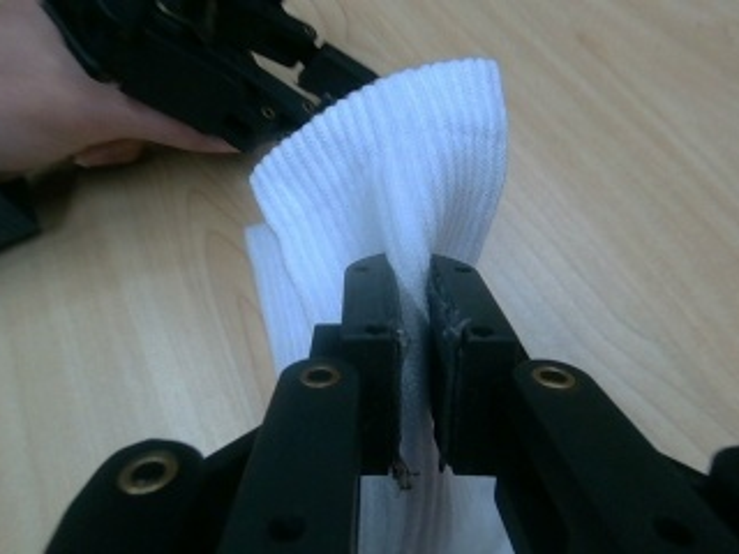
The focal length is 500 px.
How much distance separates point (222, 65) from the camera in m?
0.18

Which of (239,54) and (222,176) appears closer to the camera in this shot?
(239,54)

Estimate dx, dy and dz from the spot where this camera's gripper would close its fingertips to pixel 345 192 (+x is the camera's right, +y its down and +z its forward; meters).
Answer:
(-0.012, -0.027, 0.009)

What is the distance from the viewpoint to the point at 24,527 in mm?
178

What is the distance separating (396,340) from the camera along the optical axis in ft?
0.26

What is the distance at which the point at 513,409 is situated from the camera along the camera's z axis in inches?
2.76

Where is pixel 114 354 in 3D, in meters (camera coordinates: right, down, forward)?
(-0.107, 0.032, 0.207)

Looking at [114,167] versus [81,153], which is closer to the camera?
[81,153]

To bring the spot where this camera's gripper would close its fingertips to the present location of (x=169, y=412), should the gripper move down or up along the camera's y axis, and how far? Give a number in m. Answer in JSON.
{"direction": "down", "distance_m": 0.046}

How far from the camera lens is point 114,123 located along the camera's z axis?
196 millimetres

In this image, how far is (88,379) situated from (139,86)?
118 millimetres

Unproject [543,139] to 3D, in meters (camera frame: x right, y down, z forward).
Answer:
(0.084, -0.066, 0.243)

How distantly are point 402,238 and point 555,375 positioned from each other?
44mm

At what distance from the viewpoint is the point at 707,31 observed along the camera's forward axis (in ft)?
0.88

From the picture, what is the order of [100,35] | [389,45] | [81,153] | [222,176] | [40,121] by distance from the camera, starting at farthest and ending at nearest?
1. [389,45]
2. [222,176]
3. [81,153]
4. [40,121]
5. [100,35]

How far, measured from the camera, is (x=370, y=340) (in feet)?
0.25

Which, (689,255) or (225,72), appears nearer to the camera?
(225,72)

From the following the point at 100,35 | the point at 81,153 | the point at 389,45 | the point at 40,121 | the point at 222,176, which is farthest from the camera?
the point at 389,45

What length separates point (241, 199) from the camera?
23.9cm

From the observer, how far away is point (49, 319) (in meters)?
0.22

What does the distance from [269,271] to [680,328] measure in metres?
0.17

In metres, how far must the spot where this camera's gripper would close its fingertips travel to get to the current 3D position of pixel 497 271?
0.11

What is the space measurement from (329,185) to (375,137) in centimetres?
1.6

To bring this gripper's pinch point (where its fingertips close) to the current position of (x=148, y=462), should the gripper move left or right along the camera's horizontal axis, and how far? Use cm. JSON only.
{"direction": "left", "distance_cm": 3.2}

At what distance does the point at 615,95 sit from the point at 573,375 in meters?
0.23

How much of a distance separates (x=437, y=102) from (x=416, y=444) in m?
0.08

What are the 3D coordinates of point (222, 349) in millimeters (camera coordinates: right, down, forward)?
(-60, 30, 205)
